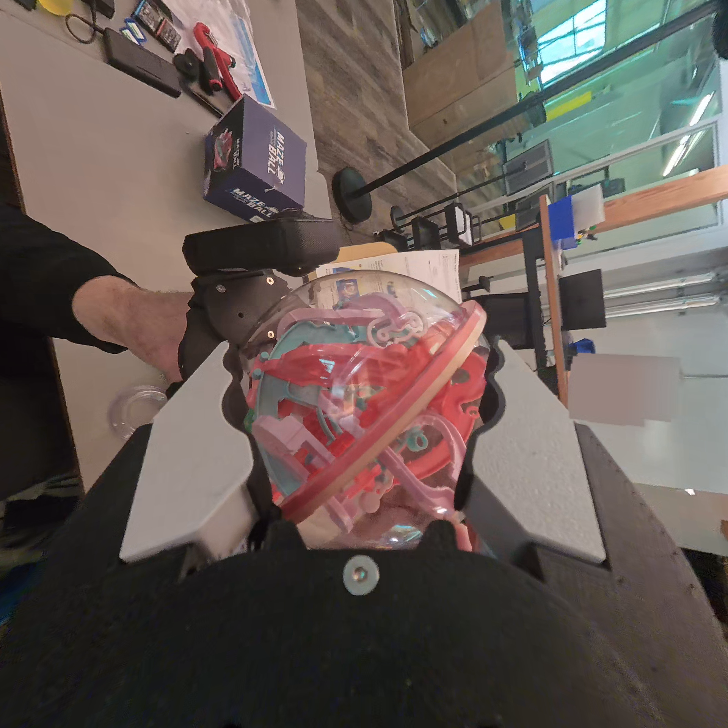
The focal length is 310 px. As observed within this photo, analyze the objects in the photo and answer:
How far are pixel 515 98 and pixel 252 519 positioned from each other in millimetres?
4120

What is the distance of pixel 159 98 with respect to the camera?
2.159 ft

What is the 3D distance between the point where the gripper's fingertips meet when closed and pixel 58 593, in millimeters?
126

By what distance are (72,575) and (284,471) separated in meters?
0.071

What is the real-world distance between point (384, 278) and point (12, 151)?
719 millimetres

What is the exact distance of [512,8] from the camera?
4.285 metres

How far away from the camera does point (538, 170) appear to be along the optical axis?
216.0 cm

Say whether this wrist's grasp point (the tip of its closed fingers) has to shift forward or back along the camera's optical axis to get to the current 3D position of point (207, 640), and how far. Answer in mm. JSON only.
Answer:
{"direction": "back", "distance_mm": 110}

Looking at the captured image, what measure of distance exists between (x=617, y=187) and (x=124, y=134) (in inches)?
190.15

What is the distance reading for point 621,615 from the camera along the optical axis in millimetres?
49

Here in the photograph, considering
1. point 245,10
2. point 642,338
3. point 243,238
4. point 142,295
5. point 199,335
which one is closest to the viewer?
point 243,238

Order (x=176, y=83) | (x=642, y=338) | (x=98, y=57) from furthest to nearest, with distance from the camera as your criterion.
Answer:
(x=642, y=338), (x=176, y=83), (x=98, y=57)

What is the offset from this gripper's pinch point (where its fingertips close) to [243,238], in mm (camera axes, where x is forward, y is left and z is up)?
(18, 68, 55)

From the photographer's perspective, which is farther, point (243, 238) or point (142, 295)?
point (142, 295)

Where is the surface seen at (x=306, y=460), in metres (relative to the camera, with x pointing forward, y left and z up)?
(0.118, 0.022, -0.037)

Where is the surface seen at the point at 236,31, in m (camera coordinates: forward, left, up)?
(0.810, 0.339, 0.882)

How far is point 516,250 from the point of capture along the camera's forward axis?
267.0cm

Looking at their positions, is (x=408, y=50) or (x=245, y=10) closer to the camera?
(x=245, y=10)

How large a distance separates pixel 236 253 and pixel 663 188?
305.3cm

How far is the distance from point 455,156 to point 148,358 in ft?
15.149

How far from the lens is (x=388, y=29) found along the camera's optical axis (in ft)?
9.661

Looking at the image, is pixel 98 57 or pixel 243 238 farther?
pixel 98 57

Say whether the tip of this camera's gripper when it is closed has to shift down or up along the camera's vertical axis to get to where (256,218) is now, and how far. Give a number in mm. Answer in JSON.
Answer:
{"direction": "up", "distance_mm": 363}

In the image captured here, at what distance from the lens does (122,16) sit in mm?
625

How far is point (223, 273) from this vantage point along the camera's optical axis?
206 mm

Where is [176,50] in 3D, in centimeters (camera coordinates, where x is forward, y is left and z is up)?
(70.4, 43.3, 72.4)

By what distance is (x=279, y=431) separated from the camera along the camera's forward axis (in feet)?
0.404
